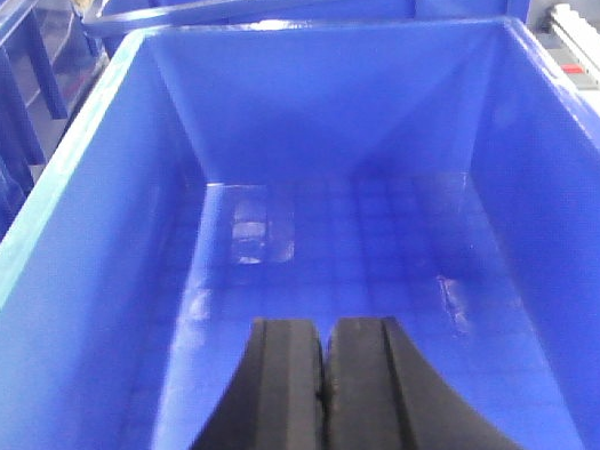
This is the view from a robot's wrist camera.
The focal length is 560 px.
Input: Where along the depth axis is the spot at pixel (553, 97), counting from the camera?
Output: Somewhere near 15.6 inches.
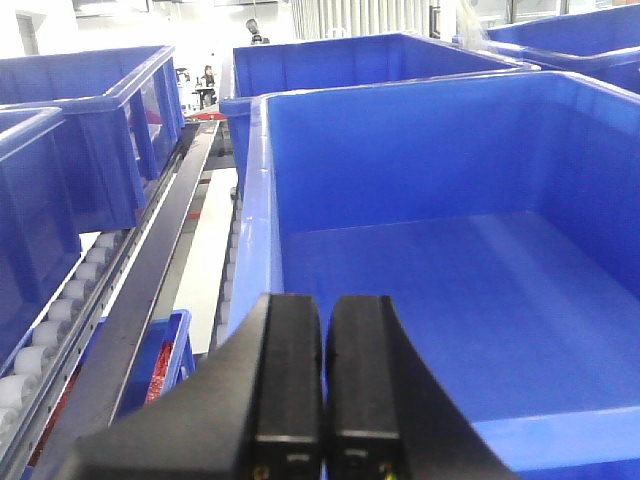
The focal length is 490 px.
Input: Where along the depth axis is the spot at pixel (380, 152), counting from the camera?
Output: Somewhere near 21.0 inches.
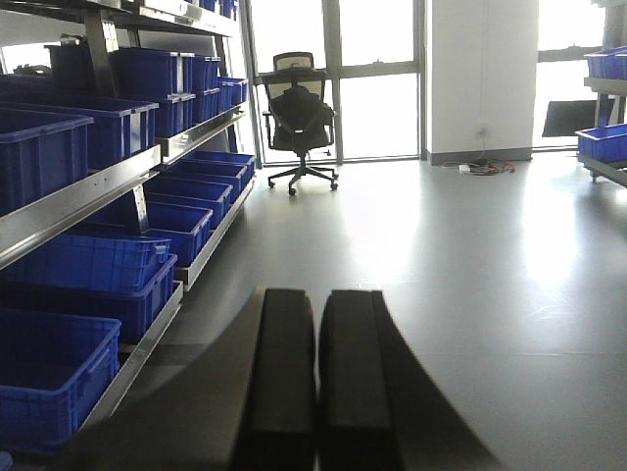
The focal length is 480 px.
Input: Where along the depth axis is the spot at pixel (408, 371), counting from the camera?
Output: Somewhere near 3.4 inches.
